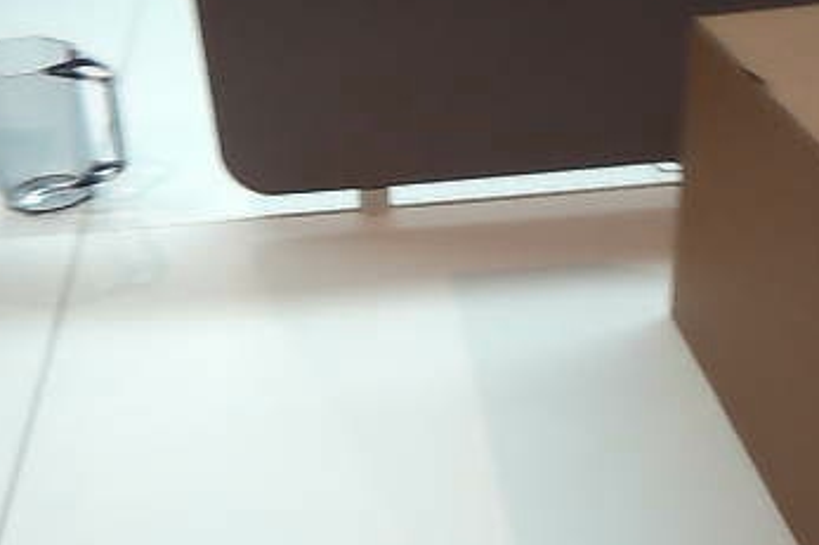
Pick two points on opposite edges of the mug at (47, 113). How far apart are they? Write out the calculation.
Physical size ≈ 12.2 cm
Edge pixels: (19, 38), (81, 204)
Apparent size = √((81 − 19)² + (204 − 38)²) = 177 px
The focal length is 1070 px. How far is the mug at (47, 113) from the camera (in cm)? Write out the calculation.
Distance = focal length × physical size / apparent size = 1070 × 12.2 / 177 = 73.8 cm
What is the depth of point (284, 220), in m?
0.757
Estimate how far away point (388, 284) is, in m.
0.679
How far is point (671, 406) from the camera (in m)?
0.563
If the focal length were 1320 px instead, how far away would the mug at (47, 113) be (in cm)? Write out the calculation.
Distance = focal length × physical size / apparent size = 1320 × 12.2 / 177 = 91.0 cm
